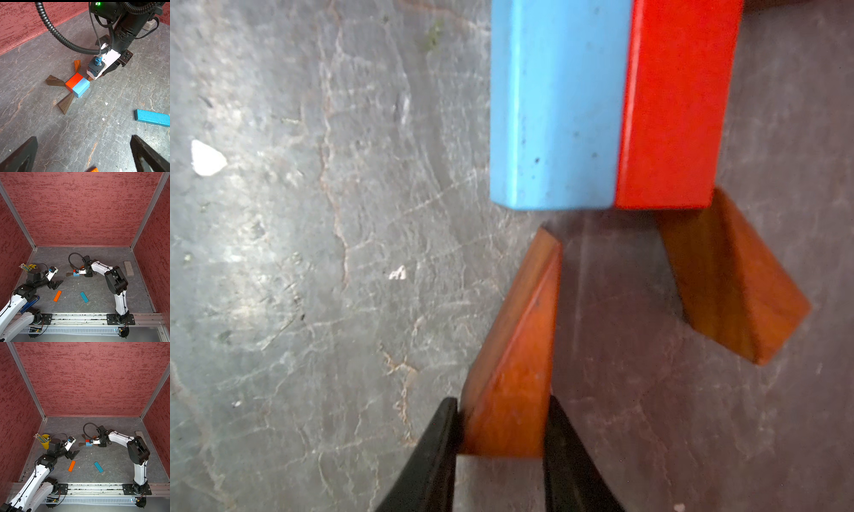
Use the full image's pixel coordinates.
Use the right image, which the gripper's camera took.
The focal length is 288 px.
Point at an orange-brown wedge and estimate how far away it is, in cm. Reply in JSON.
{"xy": [732, 283], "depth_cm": 9.3}
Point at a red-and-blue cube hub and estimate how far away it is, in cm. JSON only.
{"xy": [612, 102], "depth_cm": 6.9}
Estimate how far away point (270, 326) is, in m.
0.092
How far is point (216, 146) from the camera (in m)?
0.080
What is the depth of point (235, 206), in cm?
8.3
